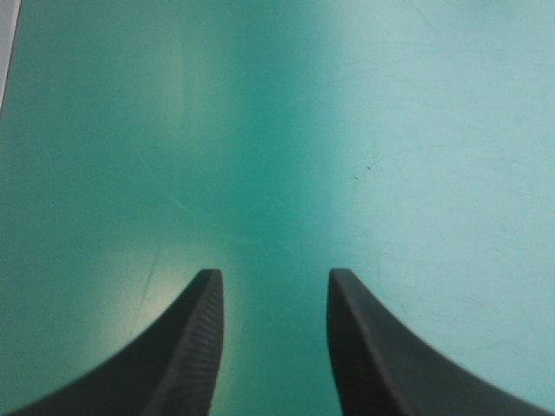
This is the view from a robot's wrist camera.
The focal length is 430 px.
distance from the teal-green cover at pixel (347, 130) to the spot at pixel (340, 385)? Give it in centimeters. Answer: ~29.3 centimeters
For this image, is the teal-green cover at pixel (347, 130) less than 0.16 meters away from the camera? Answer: No.
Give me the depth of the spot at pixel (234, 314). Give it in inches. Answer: I'd say 13.9 inches.
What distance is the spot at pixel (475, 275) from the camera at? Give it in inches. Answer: Approximately 13.0 inches.
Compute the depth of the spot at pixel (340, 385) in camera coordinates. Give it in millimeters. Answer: Roughly 104 millimeters.
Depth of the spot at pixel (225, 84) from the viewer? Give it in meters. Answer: Somewhere near 0.408 meters.
